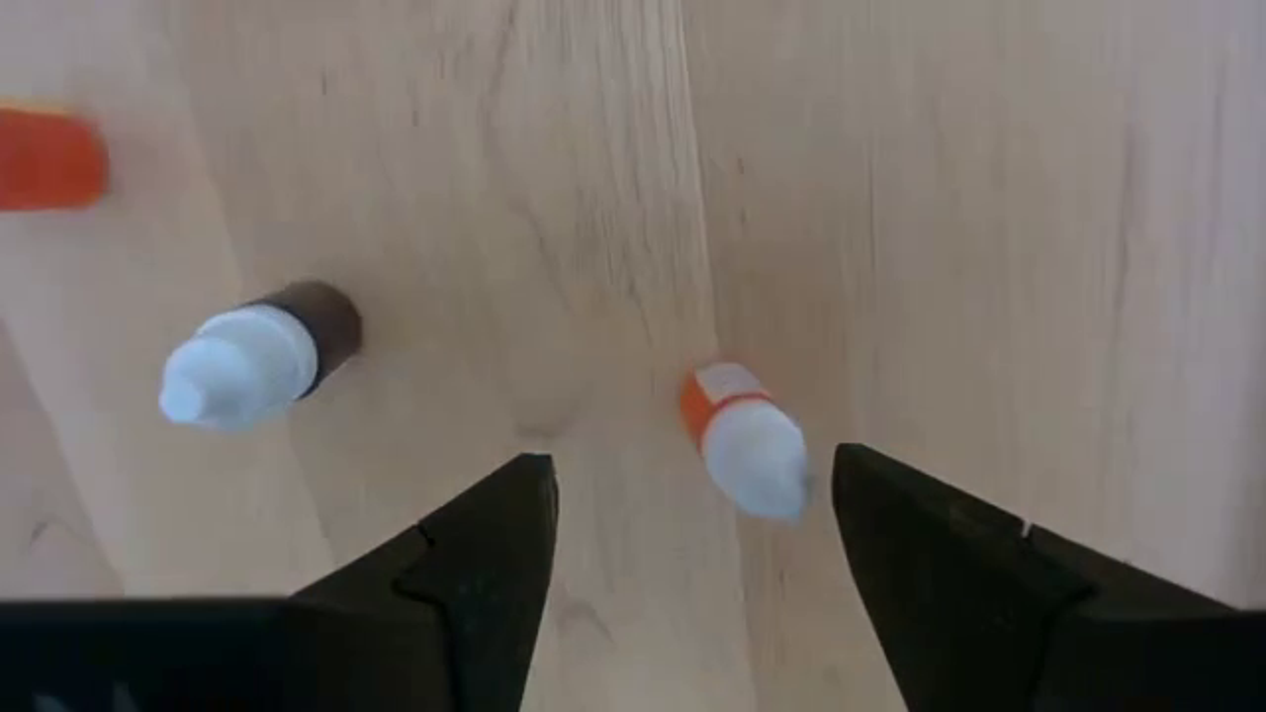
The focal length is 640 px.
The small orange-bodied food coloring bottle @ 748,442 measures 0.6 inches across.
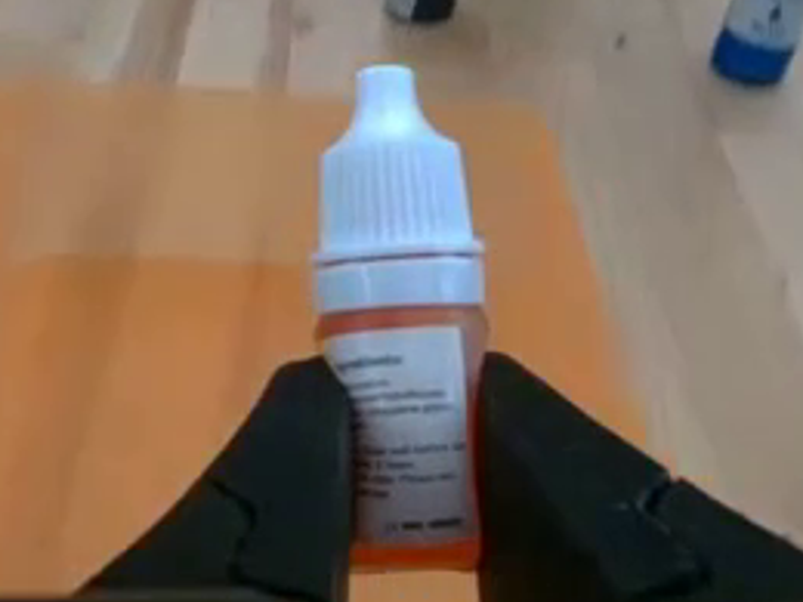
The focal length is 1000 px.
The orange bottle @ 399,263 measures 0.6 inches across.
